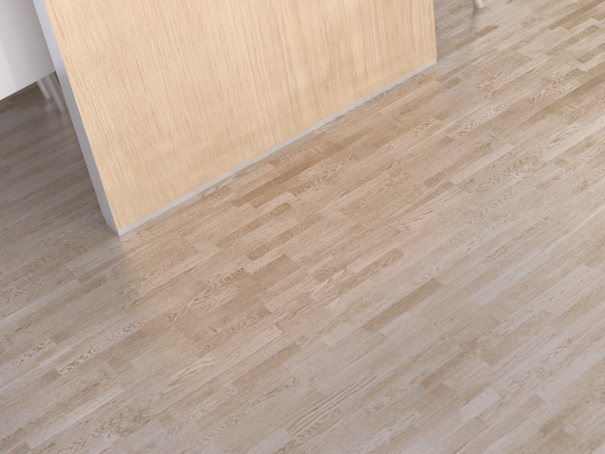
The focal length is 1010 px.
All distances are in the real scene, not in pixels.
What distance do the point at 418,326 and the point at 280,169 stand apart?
0.64 metres

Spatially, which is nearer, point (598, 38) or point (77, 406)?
point (77, 406)

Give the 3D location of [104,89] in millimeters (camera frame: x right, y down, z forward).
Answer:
(-422, -293, 2146)

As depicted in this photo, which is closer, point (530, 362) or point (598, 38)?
point (530, 362)

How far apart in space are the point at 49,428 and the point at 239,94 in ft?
2.87

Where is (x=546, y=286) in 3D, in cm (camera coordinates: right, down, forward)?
(49, 12, 205)

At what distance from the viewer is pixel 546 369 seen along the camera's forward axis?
6.20ft

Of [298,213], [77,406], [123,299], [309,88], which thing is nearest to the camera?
[77,406]

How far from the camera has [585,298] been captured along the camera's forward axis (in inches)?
79.1

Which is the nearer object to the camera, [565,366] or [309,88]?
[565,366]

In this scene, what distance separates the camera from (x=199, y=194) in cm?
244

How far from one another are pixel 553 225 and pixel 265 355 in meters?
0.69

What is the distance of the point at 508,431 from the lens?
5.89 feet

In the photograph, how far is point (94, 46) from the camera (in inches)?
81.9

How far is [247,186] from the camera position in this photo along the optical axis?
8.00 feet

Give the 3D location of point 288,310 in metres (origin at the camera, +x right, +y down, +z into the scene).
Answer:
(-0.03, 0.17, 2.10)

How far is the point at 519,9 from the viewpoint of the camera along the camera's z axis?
9.55ft

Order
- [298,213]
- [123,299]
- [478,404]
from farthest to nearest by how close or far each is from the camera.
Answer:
[298,213]
[123,299]
[478,404]

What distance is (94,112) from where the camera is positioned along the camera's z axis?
85.0 inches

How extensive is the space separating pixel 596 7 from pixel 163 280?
4.96 feet

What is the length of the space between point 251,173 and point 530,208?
68 centimetres

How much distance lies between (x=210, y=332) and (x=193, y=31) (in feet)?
2.17

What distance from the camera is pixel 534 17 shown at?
2.86 metres
